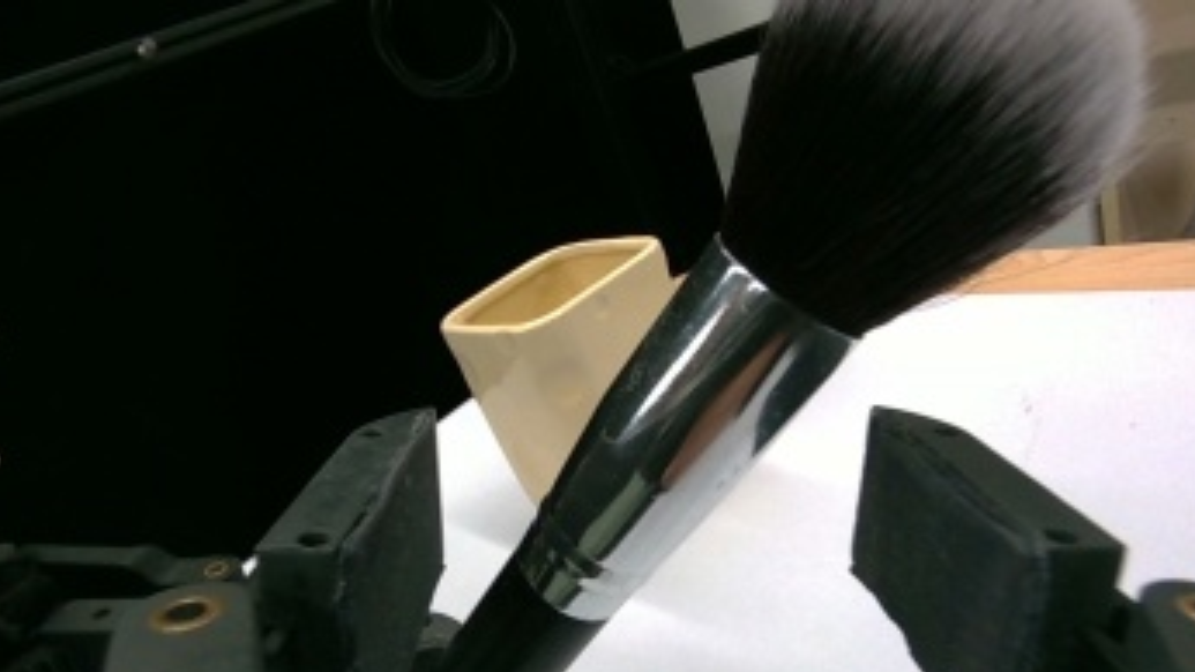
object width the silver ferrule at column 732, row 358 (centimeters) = 2.0
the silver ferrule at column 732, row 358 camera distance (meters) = 0.087
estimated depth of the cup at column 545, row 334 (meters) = 0.275
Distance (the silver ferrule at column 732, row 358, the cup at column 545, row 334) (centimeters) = 19.2
